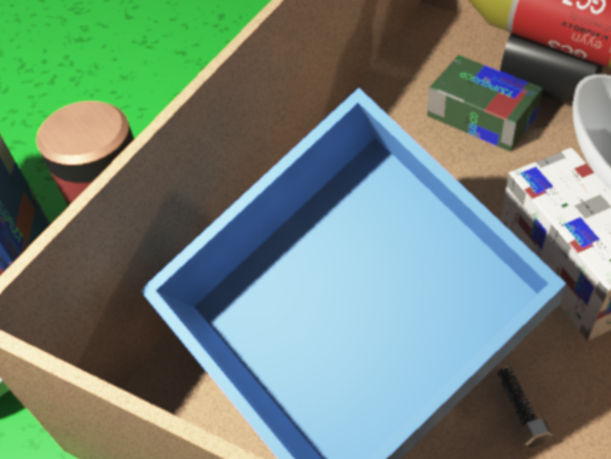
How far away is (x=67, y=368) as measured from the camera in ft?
1.292

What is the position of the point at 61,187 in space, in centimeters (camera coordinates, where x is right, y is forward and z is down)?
(-18.1, 59.1, -3.1)

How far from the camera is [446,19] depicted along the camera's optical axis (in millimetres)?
825

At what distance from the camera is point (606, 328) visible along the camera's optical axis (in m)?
0.556

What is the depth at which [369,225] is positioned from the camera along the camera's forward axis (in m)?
0.547

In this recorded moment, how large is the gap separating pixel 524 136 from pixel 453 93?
8.2cm

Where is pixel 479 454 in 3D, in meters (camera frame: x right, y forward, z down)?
(0.121, 0.513, 0.157)

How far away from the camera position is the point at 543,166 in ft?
1.904

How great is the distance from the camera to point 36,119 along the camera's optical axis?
30.39 inches

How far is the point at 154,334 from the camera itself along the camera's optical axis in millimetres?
586

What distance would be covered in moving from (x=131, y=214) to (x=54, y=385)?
13.4 cm

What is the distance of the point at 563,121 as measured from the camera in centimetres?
71.1

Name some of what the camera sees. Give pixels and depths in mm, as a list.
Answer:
- bin [352,298]: 535 mm
